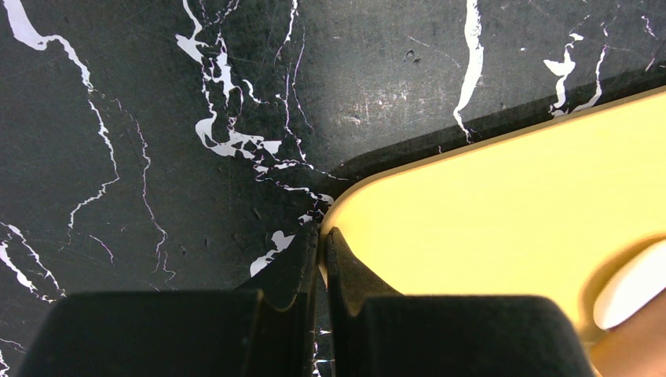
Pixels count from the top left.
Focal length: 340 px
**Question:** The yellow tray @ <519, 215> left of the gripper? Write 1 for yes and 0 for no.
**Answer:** 0

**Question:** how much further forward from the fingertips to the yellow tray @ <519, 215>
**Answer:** 1.2 cm

